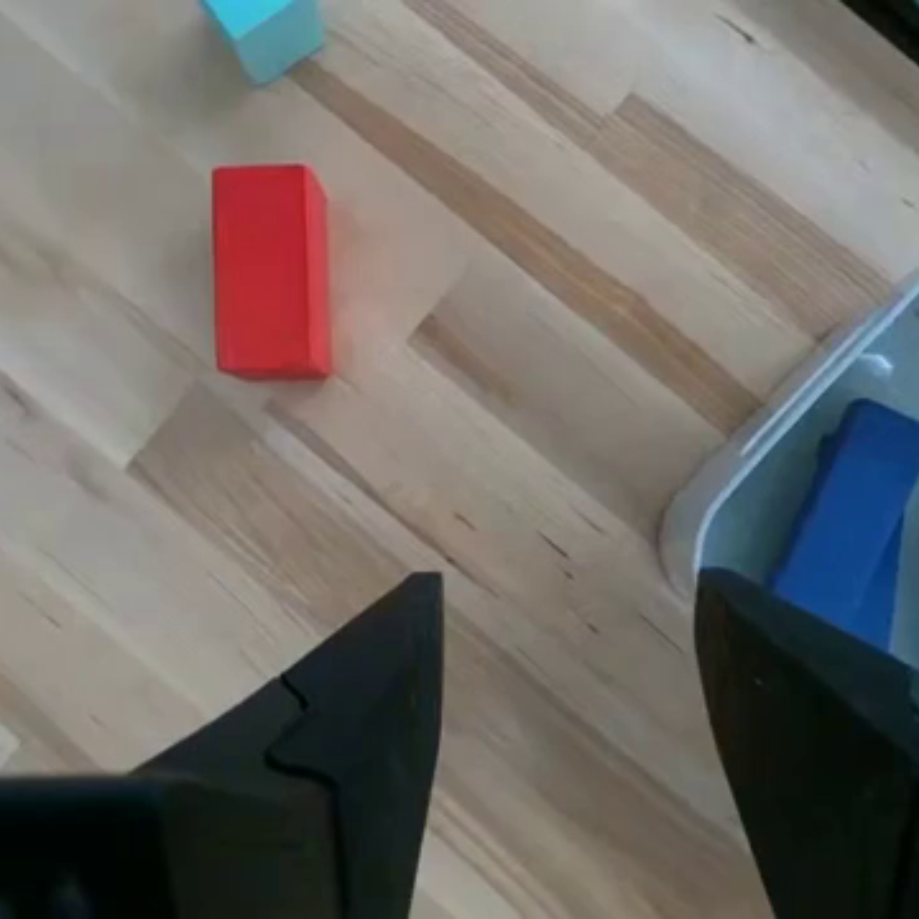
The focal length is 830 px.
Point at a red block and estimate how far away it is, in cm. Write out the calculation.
Position in the image: (271, 317)
Edge pixels: (267, 168), (274, 380)
Size in the image = sqrt((274 - 267)^2 + (380 - 168)^2) = 212 px
Actual size: about 6.3 cm
Distance from the camera = focal length * actual size / size in the image = 830 * 6.3 / 212 = 24.7 cm
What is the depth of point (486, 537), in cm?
27.5
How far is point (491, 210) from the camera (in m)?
0.279
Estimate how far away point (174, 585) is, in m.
0.270
